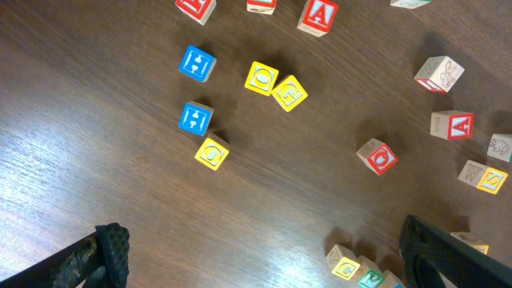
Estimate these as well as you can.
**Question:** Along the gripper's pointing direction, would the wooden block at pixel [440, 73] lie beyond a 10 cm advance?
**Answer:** Yes.

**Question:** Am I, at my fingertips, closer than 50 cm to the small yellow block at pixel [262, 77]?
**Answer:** Yes.

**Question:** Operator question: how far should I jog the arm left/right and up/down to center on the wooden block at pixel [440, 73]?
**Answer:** 21.0 cm to the right, 1.7 cm up.

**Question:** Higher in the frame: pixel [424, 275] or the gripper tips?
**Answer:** The gripper tips.

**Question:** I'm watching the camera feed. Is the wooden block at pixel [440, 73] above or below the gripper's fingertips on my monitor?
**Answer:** Above.

